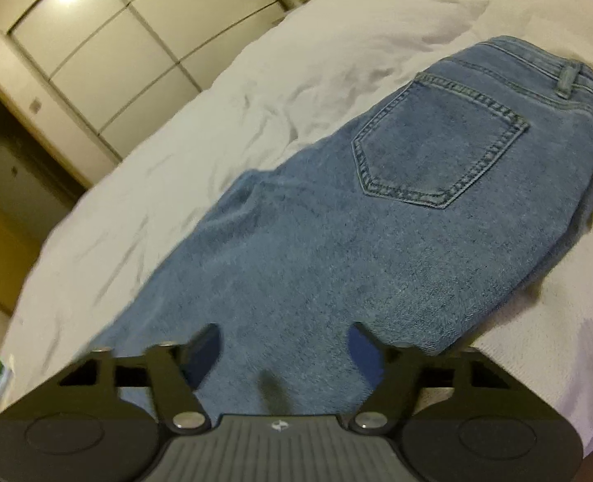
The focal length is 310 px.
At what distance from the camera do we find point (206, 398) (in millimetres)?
169

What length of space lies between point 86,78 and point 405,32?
7.025 ft

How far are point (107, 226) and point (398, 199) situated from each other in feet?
2.305

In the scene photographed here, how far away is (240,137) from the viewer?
0.513m

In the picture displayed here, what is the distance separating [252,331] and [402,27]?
1.626 feet

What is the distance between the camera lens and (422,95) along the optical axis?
221 mm

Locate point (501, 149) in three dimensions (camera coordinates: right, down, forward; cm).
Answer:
(13.5, -6.3, 16.2)

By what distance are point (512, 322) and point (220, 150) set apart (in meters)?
0.518

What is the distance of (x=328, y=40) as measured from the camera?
44.7 cm

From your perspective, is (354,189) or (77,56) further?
(77,56)

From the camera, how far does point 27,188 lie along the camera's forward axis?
2127 millimetres

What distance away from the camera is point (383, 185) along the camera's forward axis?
8.10 inches

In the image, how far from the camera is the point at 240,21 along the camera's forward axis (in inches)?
68.67

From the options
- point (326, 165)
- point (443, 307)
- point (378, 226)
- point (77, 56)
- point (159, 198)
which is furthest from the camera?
point (77, 56)

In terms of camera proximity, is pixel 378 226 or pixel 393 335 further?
pixel 378 226

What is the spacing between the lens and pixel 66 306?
19.77 inches

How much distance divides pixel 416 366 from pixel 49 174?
3.322 metres

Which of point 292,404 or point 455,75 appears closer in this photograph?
point 292,404

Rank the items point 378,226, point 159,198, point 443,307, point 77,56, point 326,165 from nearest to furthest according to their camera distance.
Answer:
point 443,307 → point 378,226 → point 326,165 → point 159,198 → point 77,56

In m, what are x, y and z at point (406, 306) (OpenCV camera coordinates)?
(0.056, 0.033, 0.146)

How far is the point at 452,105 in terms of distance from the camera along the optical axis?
199mm

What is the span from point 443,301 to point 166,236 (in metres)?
0.413

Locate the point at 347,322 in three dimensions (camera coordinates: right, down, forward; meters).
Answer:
(0.028, 0.043, 0.159)
